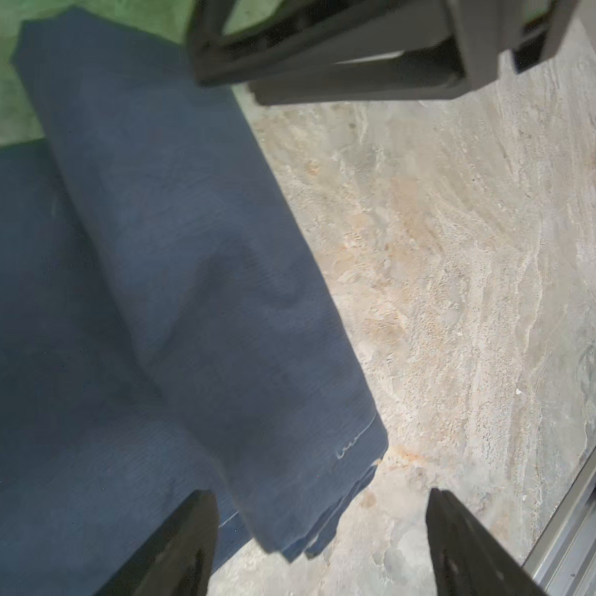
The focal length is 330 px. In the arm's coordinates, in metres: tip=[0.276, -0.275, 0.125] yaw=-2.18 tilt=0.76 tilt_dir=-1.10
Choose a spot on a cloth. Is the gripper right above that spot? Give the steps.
Cloth: pixel (107, 354)
Where the gripper would land: (252, 433)
Error right in the picture ~ -0.075 m
Error up in the picture ~ 0.041 m
Picture right, in the arm's axes = (cos(yaw), sin(yaw)) = (cos(-2.18), sin(-2.18)) = (-0.572, -0.820)
Picture up, in the arm's axes = (-sin(yaw), cos(yaw)) = (0.820, -0.572)
Move = error right * picture right + error up * picture up = -0.075 * (-0.572, -0.820) + 0.041 * (0.820, -0.572) = (0.077, 0.038) m
Goal = tip + move = (0.276, -0.275) + (0.077, 0.038) = (0.353, -0.237) m
Distance to move = sqrt(0.077**2 + 0.038**2) = 0.086 m
Lined up (within 0.02 m)? 0.086 >= 0.02, so no
